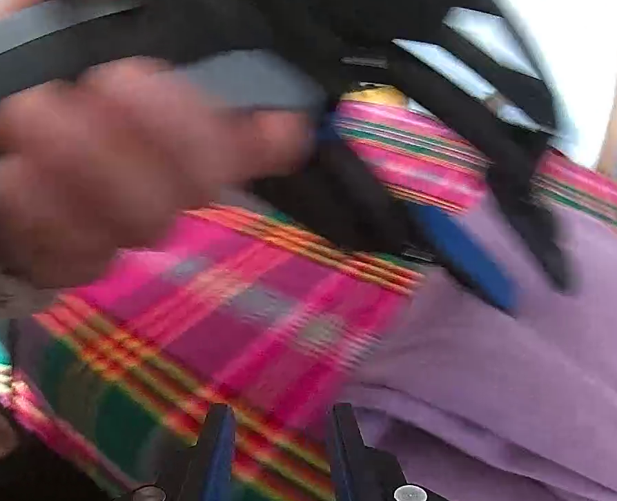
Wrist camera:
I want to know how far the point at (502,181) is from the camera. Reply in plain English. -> Its depth is about 5.2 inches.
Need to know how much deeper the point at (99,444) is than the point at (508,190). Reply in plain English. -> The point at (99,444) is farther by 1.1 inches.
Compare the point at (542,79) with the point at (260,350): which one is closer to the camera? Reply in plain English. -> I'd say the point at (542,79).
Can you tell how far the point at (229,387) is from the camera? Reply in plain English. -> Somewhere near 6.6 inches.
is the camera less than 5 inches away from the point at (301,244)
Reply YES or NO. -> NO.
